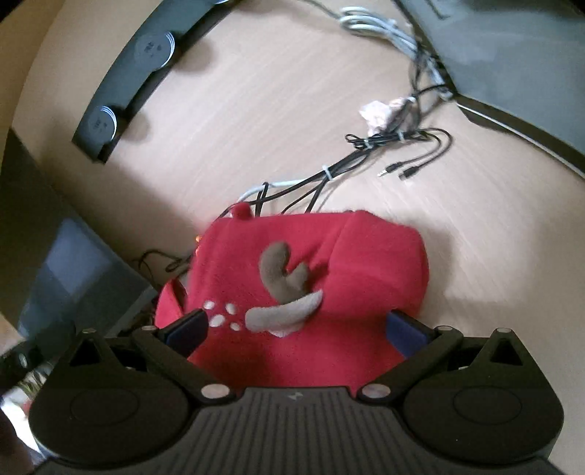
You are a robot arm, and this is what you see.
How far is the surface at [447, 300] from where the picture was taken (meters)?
0.173 meters.
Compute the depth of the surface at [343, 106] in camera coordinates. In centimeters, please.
34.9 centimeters.
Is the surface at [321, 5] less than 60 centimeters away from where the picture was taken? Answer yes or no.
Yes.
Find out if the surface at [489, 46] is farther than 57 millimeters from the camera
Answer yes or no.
Yes.
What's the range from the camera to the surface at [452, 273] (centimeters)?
18.4 centimeters.
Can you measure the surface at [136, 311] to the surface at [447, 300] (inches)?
19.1 inches.
